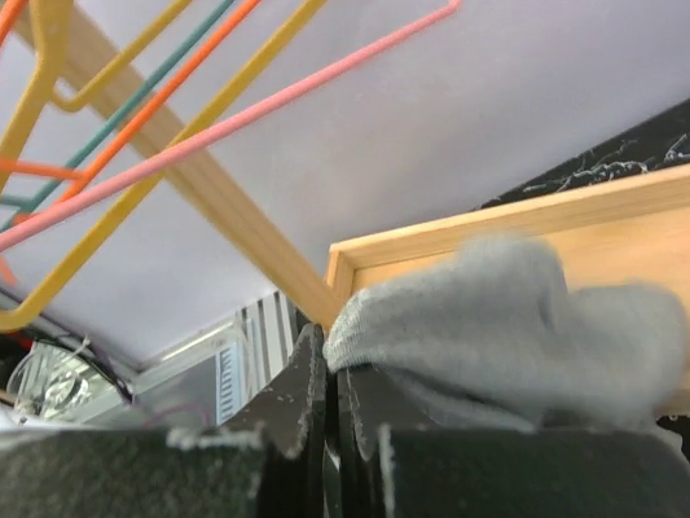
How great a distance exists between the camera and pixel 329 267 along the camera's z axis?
2.202 feet

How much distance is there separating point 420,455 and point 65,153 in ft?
2.082

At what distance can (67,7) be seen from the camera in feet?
1.037

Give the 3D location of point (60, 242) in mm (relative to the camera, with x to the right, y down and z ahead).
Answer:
(-361, -20, 634)

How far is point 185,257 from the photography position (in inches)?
27.18

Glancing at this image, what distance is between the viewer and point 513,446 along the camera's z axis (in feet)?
0.109

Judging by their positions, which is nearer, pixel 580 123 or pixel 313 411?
pixel 313 411

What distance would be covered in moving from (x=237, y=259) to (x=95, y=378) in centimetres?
36.9

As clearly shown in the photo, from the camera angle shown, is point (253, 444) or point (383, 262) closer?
point (253, 444)

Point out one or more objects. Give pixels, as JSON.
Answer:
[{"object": "grey cloth", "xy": [528, 329]}]

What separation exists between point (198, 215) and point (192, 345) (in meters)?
0.241

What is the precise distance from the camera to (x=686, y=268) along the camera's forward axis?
0.497 metres

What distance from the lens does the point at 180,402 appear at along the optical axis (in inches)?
28.54

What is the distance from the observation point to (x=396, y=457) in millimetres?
33

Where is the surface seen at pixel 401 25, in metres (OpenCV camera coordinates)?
(0.059, -0.244, 0.534)

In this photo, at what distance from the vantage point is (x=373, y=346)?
4.68 inches

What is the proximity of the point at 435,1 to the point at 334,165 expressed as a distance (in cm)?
21.2

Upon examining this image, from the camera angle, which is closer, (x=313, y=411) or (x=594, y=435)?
(x=594, y=435)
